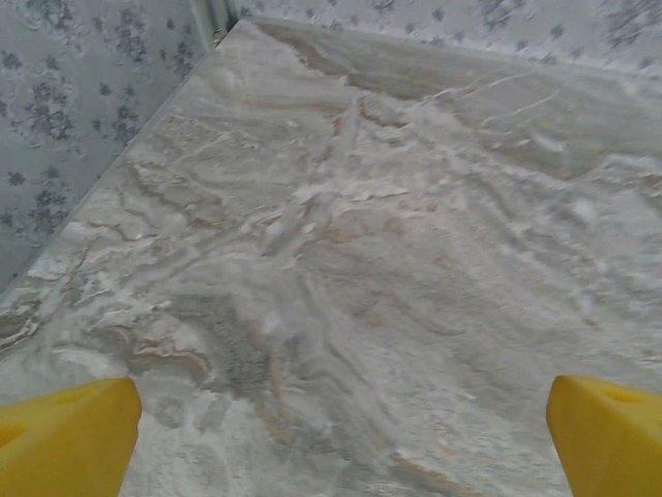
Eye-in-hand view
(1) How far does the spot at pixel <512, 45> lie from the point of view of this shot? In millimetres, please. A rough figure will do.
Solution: 413 mm.
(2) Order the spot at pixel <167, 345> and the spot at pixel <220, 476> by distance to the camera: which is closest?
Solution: The spot at pixel <220, 476>.
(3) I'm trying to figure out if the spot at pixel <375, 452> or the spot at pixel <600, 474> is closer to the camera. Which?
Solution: The spot at pixel <600, 474>.
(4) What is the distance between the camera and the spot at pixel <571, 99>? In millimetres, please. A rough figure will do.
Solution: 360 mm.
